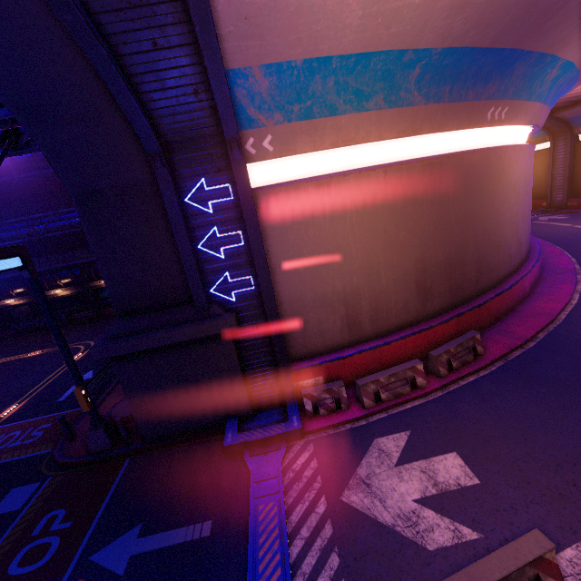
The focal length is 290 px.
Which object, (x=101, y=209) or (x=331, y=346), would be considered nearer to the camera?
(x=101, y=209)

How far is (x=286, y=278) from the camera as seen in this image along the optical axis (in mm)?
10227

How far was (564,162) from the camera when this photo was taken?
116 ft

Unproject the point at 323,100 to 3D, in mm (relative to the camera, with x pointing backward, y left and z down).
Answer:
(-8250, -941, -5401)

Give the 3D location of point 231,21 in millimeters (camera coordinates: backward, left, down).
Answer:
(-5953, 1200, -5516)

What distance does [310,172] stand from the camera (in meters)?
9.85

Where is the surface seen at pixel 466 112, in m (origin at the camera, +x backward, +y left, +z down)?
(-10.39, -6.28, -6.38)

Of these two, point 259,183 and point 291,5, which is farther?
point 259,183

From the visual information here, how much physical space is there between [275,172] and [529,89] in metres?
11.2

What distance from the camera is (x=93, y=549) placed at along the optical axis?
23.4 feet

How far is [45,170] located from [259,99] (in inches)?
1322

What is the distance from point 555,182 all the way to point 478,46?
133ft

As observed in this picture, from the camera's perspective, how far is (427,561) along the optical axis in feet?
18.6

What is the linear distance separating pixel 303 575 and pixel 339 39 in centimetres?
1180

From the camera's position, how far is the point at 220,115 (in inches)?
290

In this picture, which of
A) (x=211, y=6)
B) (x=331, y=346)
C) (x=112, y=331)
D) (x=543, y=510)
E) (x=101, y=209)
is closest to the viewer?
(x=211, y=6)

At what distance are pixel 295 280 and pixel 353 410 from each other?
15.9 ft

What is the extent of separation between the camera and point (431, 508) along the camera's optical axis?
21.5 ft

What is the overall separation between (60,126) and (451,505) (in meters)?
12.9

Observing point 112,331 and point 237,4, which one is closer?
point 237,4

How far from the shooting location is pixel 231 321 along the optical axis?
9023 millimetres

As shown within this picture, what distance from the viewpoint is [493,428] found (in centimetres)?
827

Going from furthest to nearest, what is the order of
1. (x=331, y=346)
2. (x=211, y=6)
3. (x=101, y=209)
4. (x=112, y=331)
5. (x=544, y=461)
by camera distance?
(x=331, y=346) → (x=112, y=331) → (x=101, y=209) → (x=544, y=461) → (x=211, y=6)
